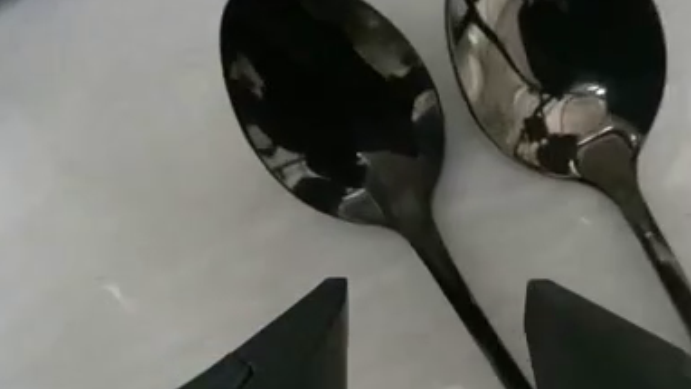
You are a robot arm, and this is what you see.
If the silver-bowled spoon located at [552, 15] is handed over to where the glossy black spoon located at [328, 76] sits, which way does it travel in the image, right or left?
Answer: left
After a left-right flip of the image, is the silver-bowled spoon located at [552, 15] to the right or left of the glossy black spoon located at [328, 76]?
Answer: left
